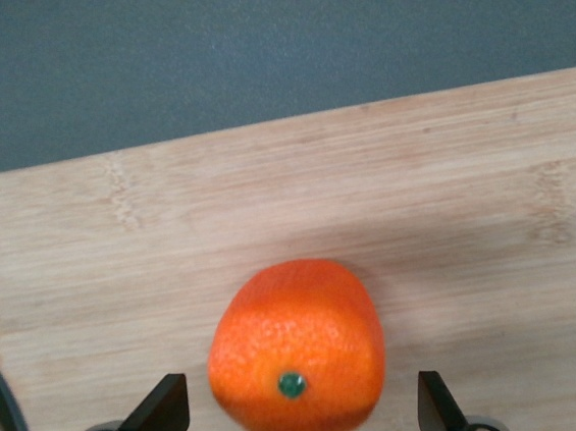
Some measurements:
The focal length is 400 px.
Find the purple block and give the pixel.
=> I can't see the purple block here.
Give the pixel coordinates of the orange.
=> (298,352)
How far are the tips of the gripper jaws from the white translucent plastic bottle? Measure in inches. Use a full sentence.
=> I can't spot any white translucent plastic bottle.
